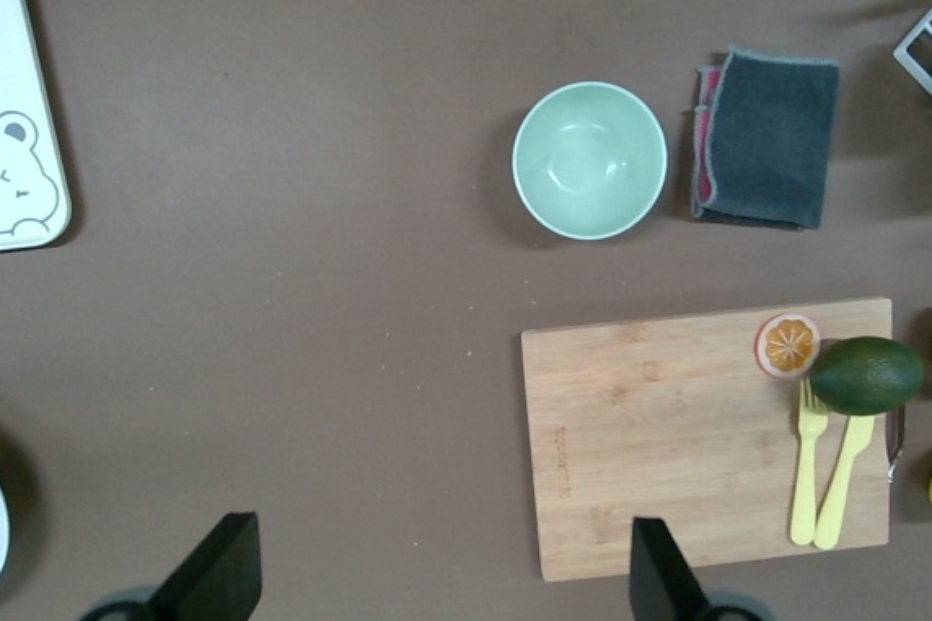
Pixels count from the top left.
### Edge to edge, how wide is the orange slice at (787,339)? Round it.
0.05 metres

